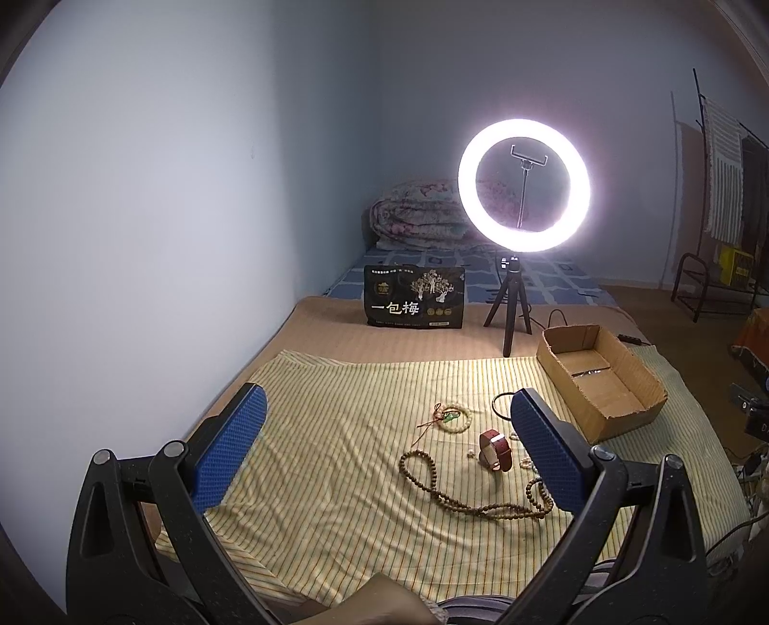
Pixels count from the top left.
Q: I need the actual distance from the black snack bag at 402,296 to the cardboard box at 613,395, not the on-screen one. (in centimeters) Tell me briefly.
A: Straight line: 51.1 cm.
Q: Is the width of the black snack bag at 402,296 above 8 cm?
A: Yep
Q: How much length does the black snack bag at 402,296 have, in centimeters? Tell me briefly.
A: About 23.6 cm, I think.
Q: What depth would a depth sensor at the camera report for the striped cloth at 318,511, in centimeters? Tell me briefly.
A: I'd say 30.0 cm.
